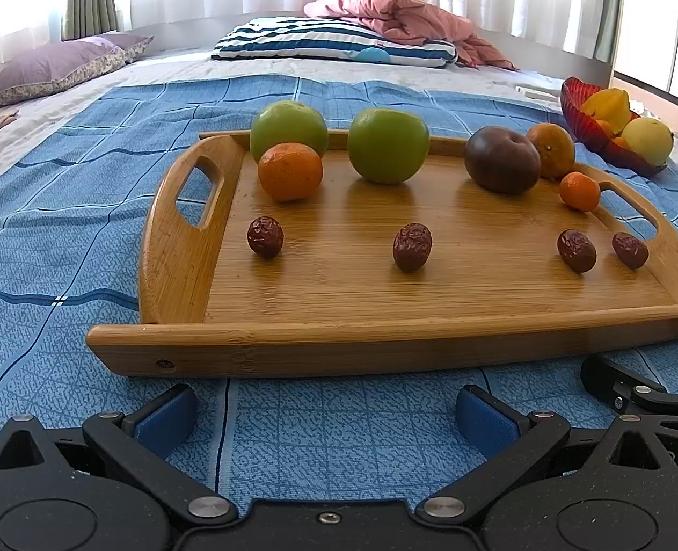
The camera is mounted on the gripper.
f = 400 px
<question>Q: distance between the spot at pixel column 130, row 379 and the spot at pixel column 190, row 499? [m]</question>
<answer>0.105 metres</answer>
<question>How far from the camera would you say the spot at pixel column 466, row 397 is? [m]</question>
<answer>0.130 metres</answer>
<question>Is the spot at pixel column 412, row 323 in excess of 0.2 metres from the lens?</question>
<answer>no</answer>
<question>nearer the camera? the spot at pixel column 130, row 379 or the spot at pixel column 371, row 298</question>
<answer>the spot at pixel column 130, row 379</answer>
